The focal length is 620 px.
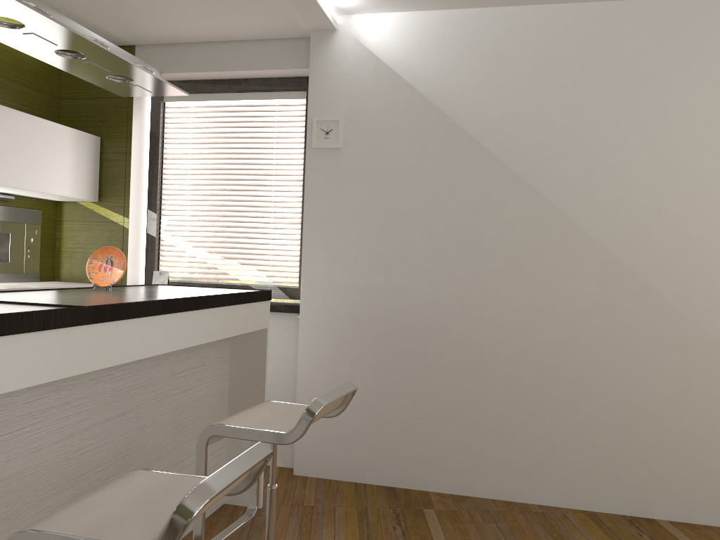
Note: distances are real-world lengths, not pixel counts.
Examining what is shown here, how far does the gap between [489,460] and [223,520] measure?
147 centimetres

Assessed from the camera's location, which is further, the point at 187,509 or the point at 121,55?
the point at 121,55

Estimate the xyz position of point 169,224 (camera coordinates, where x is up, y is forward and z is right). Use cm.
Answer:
(31, 428, -131)

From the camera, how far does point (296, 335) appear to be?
3.87 meters

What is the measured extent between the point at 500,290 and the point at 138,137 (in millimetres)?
2590

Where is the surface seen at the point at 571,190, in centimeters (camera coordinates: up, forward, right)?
(43, 339, 115)

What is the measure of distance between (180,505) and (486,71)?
3.00m

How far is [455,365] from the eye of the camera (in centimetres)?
354

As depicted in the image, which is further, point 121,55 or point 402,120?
point 402,120

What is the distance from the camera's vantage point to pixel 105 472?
227cm

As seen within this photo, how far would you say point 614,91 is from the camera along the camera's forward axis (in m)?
3.34

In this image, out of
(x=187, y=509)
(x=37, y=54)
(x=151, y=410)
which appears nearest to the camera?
(x=187, y=509)

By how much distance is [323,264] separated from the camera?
3716 mm

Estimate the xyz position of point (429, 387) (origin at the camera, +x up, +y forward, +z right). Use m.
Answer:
(-0.67, 3.57, 0.40)

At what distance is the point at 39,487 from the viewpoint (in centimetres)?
195

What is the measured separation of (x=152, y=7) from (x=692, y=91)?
9.67 ft

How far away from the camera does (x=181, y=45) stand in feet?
13.3

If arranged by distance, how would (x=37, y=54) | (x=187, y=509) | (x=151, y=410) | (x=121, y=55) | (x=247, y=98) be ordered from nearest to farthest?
(x=187, y=509) < (x=37, y=54) < (x=121, y=55) < (x=151, y=410) < (x=247, y=98)

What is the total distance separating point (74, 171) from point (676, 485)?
3.93 m

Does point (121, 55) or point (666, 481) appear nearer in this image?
point (121, 55)

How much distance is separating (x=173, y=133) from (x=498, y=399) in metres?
2.75

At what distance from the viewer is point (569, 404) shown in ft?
11.1

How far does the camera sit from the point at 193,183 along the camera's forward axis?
4.24m
